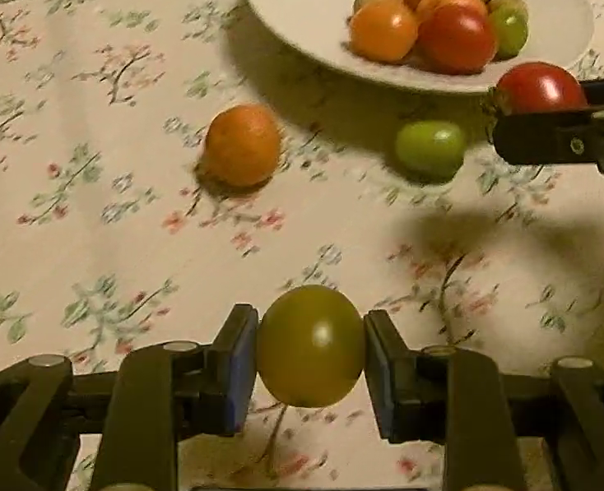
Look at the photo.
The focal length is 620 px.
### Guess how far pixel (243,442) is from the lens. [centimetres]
21.6 cm.

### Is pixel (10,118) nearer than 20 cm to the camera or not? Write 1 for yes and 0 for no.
0

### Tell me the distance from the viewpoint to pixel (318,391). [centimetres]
14.1 cm.

